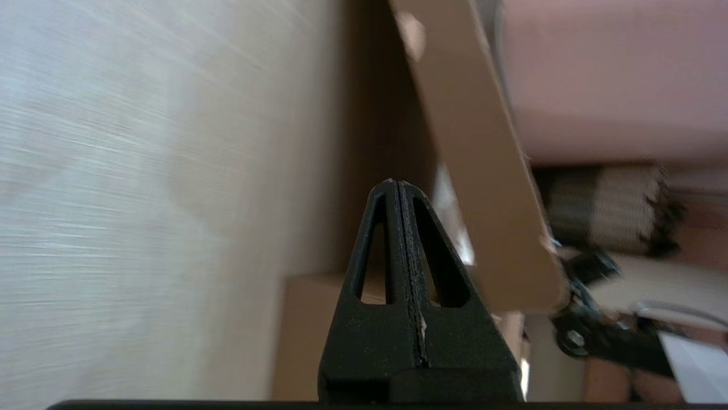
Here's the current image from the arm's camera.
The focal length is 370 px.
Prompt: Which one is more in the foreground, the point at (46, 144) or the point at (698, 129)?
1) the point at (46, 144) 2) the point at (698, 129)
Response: 1) the point at (46, 144)

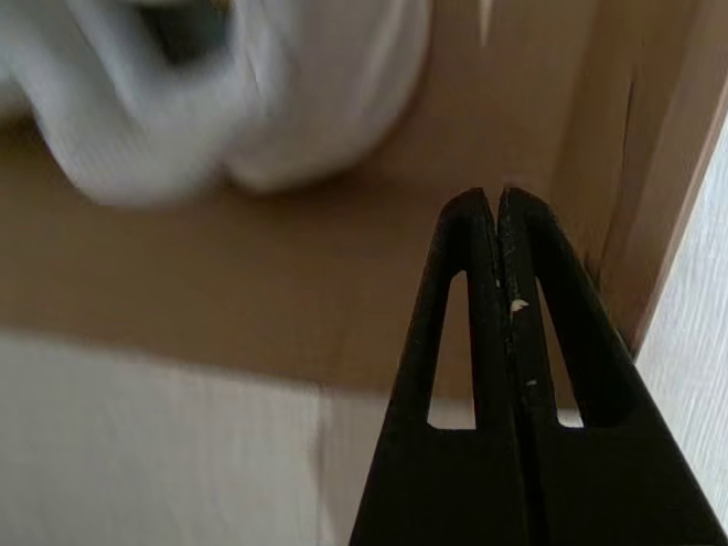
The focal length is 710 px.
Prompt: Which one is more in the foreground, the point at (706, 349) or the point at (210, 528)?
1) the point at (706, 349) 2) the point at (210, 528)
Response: 1) the point at (706, 349)

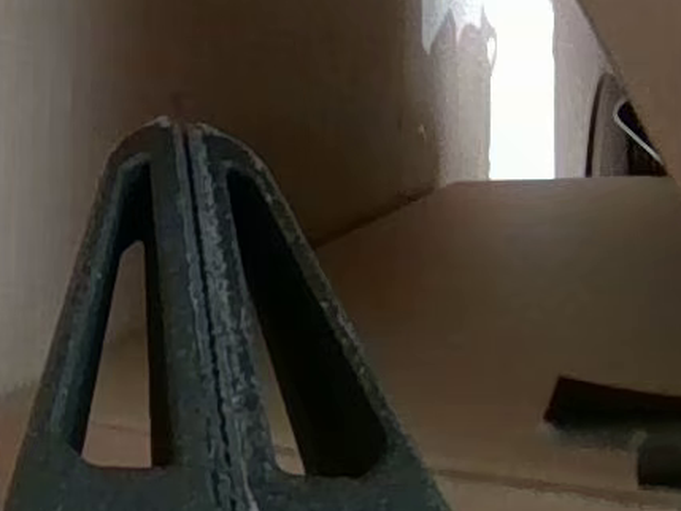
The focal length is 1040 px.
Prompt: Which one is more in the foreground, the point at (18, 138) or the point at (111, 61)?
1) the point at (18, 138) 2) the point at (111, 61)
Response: 1) the point at (18, 138)

